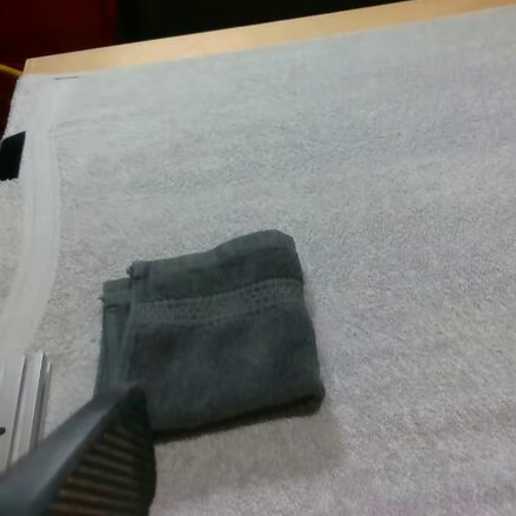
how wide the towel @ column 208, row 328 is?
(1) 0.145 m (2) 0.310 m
(1) 0.145 m
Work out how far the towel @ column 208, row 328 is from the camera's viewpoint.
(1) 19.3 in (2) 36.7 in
(1) 19.3 in
